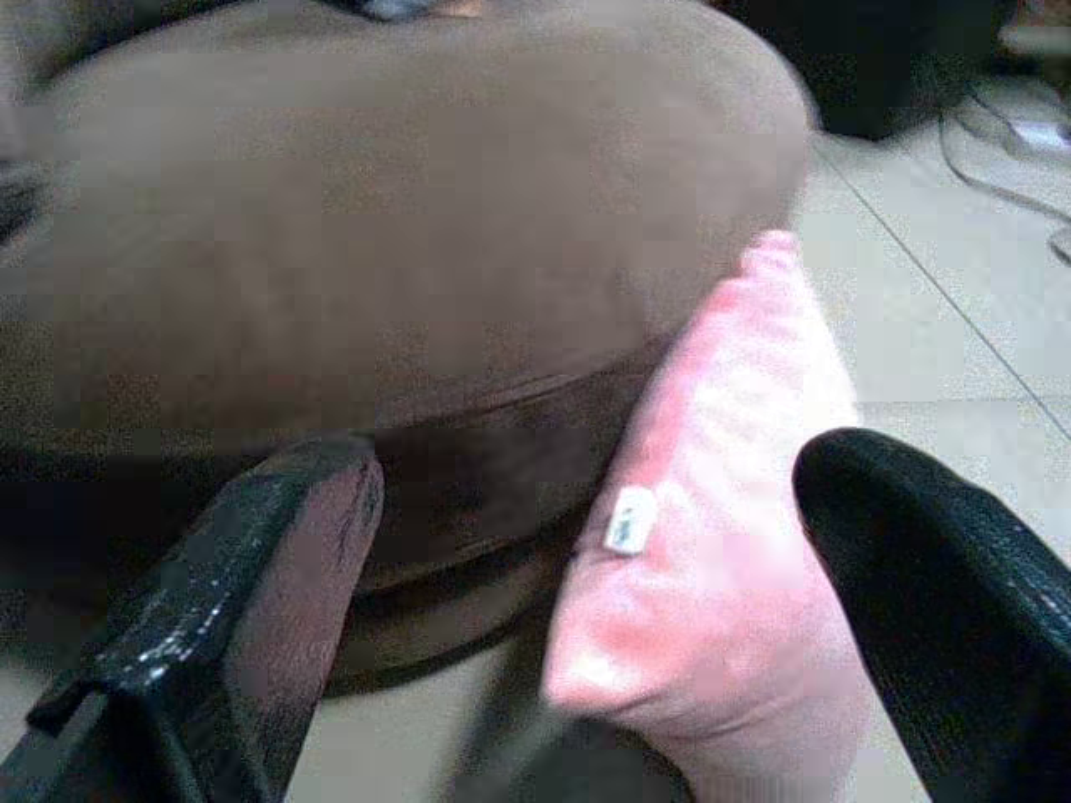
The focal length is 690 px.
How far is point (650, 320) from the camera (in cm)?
37.7
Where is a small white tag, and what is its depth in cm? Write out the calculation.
Position in the image: (631, 519)
Endpoints: (619, 554), (644, 489)
Span in the image = sqrt((644 - 619)^2 + (554 - 489)^2) = 70 px
True span: about 3.5 cm
Depth = focal length * true span / span in the image = 690 * 3.5 / 70 = 34.5 cm
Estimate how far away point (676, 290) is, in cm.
39.0
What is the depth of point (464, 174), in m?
0.372
